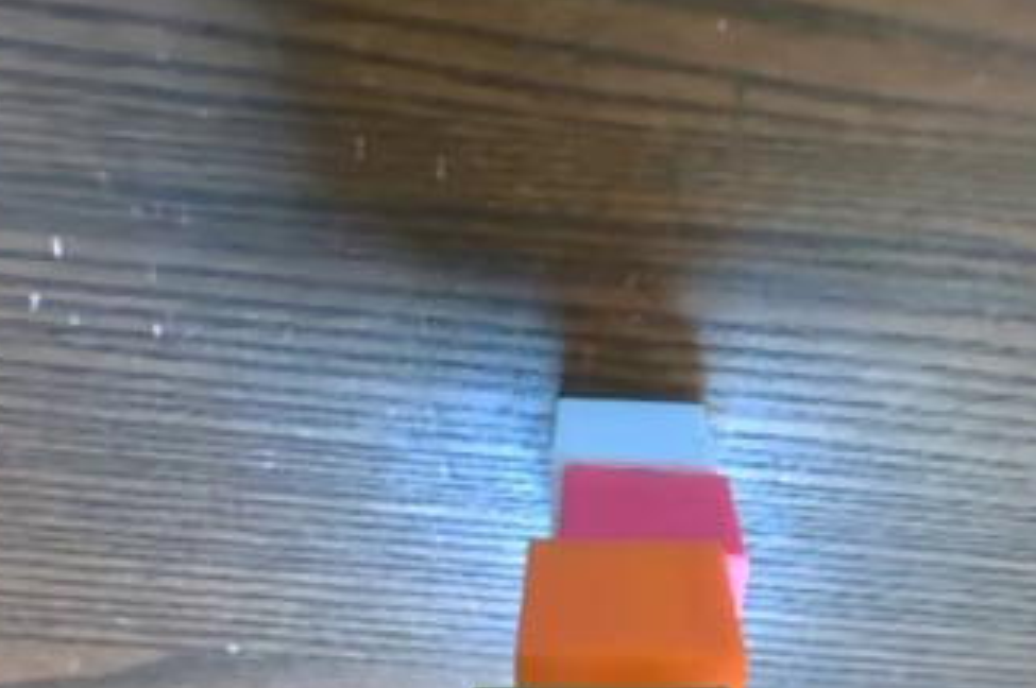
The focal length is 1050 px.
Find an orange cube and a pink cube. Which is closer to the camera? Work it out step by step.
Orange cube: at (632, 629), depth ≈ 11.4 cm
Pink cube: at (620, 501), depth ≈ 14.4 cm
Compare the depths: 11.4 < 14.4
Closer: orange cube
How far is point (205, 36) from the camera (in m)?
0.157
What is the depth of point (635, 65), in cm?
16.0
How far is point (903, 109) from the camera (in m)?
0.164
